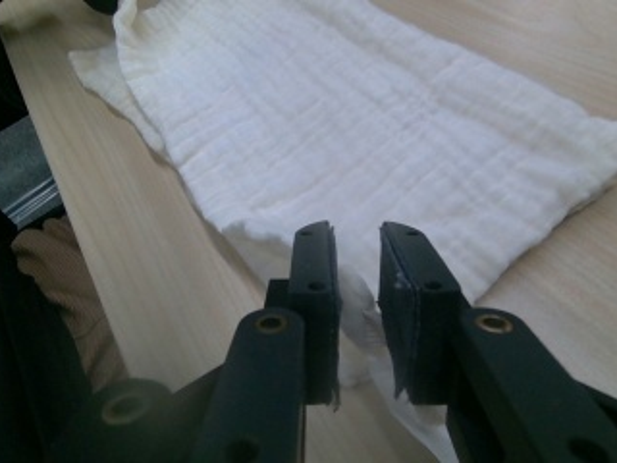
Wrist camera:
### Quick one: depth of the spot at (x=116, y=294), in centimetres? Digits only.
17.2

### The spot at (x=438, y=132) is it farther from camera than the spot at (x=134, y=186)?
no

### How far away does the spot at (x=230, y=218) sit from the point where this was shot, in centimetres? Digits only.
17.0

### Could you work out the distance between the spot at (x=438, y=132) and the spot at (x=116, y=294), in centimetres? Digits only.
14.7

### Would the spot at (x=99, y=238) be farther from the viewpoint than the spot at (x=349, y=230)?
yes

